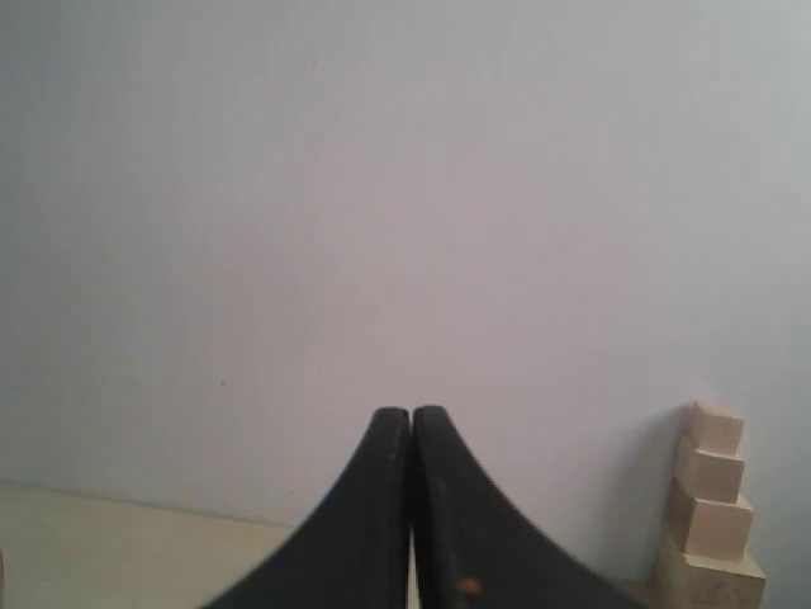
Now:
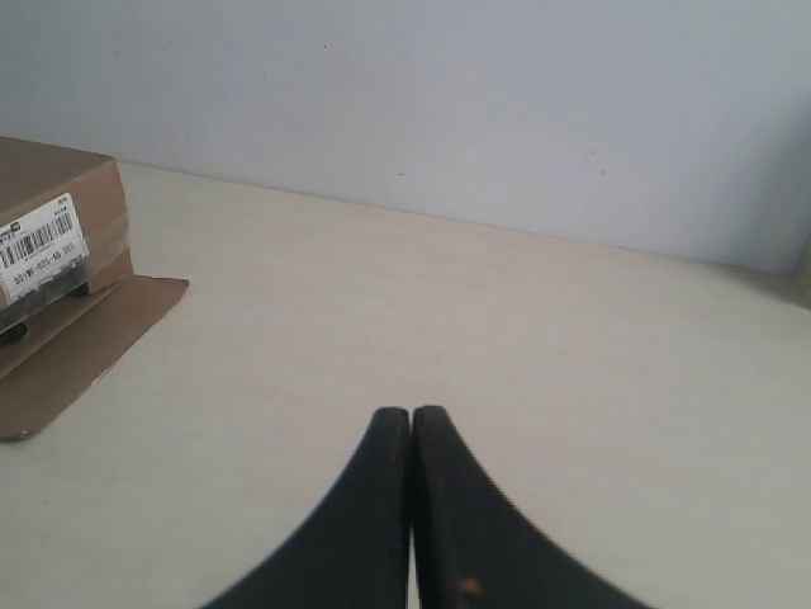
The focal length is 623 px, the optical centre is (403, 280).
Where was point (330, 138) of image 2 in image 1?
[225, 462]
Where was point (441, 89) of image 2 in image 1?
[329, 420]
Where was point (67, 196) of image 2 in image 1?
out of view
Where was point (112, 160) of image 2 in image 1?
[0, 542]
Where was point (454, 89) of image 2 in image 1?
[341, 420]
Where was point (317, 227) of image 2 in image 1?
[206, 560]
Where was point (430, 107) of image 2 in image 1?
[319, 434]
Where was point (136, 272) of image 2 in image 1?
out of view
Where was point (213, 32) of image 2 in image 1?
[119, 370]
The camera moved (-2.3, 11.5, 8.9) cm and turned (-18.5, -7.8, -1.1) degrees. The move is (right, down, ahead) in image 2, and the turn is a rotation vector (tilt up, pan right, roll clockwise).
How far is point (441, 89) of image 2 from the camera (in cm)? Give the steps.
Match in image 1: (329, 420)
Lens distortion: small
Corrected for the turn = (329, 420) rotated by (18.5, 7.8, 1.1) degrees = (415, 215)
Disparity in y = 215 - 89 = 126 px
Pixels from centre = 215 - 280 = -65 px
Depth = (focal length * move down - pixels from centre * move ahead) / disparity = (623 * 11.5 - (-65) * 8.9) / 126 = (7164.5 - (-578.5)) / 126 = 7743 / 126 = 61.5 cm
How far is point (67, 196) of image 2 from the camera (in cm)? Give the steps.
Match in image 1: out of view, so can't triangulate
Estimated depth ~ 42.8 cm
